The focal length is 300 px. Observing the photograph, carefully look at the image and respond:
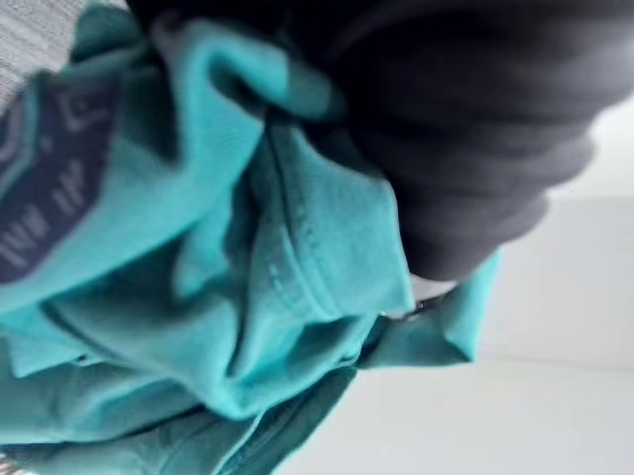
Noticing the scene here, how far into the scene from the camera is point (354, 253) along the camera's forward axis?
0.066m

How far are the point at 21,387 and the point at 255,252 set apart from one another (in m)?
0.082

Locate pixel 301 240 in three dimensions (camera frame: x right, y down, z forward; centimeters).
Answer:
(-0.5, -0.2, 6.4)

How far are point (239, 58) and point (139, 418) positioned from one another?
0.105 metres

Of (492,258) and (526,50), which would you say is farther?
(492,258)

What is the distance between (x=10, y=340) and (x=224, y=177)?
0.065 m

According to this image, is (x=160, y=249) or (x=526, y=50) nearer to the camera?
(x=526, y=50)

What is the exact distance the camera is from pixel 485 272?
8.9 centimetres

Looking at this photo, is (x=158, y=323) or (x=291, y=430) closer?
(x=158, y=323)

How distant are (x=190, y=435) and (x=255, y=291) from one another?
0.066m

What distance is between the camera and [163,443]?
3.88 inches

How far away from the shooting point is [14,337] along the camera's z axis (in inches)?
2.72

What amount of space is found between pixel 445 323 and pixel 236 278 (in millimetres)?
68

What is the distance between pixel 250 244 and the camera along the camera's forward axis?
0.226 feet

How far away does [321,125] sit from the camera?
0.066 meters

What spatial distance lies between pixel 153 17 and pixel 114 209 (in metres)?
0.040

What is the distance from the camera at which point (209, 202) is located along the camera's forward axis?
0.204 feet

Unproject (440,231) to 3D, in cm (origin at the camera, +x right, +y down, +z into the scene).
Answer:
(2.6, -0.4, 7.0)

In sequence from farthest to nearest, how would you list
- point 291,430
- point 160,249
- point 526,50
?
1. point 291,430
2. point 160,249
3. point 526,50

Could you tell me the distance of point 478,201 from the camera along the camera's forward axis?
6.5cm

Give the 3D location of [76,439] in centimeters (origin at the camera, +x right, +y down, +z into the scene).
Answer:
(-7.8, 5.9, 9.3)

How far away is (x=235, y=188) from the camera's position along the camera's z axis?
65 millimetres

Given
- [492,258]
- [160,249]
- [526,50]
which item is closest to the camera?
[526,50]
